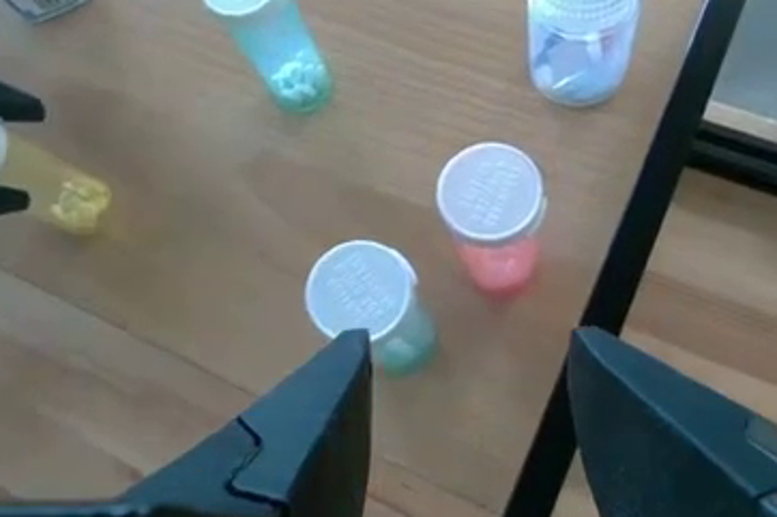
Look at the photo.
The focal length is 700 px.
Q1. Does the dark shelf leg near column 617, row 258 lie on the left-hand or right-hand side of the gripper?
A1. right

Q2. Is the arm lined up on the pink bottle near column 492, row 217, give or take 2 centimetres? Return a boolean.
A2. true

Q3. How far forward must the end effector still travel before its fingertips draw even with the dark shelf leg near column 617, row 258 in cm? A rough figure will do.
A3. approx. 8 centimetres

